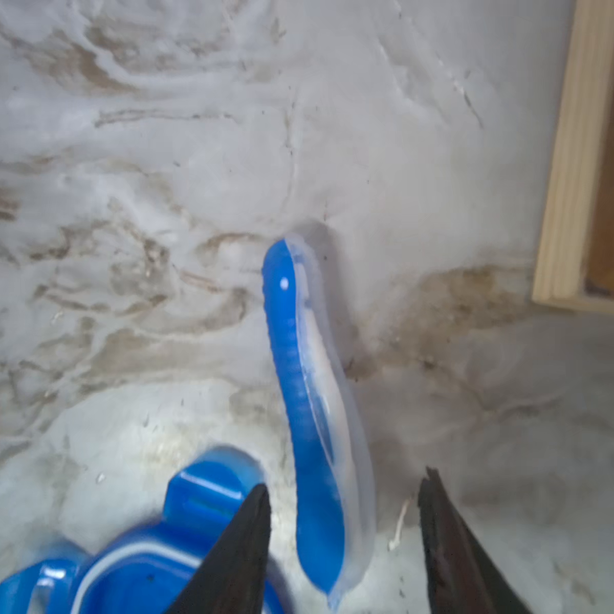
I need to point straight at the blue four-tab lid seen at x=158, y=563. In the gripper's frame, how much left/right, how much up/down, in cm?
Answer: Left: 6.5 cm, down: 3.9 cm.
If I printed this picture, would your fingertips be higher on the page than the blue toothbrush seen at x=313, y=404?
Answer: No.
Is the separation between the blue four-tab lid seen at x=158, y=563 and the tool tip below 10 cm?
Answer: Yes.
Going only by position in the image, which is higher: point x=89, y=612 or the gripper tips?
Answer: The gripper tips.
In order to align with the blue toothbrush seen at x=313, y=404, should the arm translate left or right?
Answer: Left.
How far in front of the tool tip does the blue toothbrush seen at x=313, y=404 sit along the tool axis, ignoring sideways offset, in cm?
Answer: About 1.7 cm.
